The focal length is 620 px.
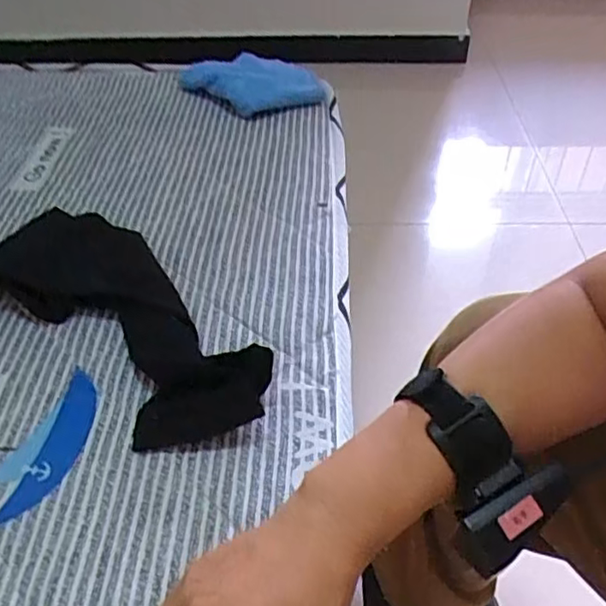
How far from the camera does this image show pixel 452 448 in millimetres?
318

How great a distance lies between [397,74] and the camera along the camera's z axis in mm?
2248

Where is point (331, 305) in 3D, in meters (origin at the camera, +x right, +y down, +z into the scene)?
(0.023, 0.002, 0.496)

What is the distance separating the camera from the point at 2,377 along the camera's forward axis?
1.458ft

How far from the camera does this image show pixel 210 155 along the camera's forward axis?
65.3 cm

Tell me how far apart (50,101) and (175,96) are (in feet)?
0.493

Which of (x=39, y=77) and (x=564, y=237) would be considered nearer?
(x=39, y=77)

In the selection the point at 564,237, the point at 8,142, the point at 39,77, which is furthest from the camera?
the point at 564,237

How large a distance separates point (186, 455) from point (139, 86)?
1.795ft

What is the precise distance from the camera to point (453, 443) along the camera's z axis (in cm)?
31.7

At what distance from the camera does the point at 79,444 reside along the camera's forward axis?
40.4 cm

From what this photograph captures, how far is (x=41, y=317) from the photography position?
1.600 ft

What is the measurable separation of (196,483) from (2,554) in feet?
0.378

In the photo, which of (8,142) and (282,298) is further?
(8,142)

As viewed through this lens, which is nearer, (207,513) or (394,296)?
(207,513)

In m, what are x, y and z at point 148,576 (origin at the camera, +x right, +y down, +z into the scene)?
(-0.086, 0.152, 0.344)

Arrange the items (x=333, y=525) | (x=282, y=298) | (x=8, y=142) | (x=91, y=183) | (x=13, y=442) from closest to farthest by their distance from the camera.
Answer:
(x=333, y=525)
(x=13, y=442)
(x=282, y=298)
(x=91, y=183)
(x=8, y=142)

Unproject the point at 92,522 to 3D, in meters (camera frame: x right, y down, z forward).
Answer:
(-0.125, 0.131, 0.367)

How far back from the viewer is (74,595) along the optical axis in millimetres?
339

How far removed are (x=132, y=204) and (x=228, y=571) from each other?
396mm

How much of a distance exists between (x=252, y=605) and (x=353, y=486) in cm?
7.4

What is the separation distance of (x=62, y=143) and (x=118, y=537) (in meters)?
0.481

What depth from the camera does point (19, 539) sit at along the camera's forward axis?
360 millimetres
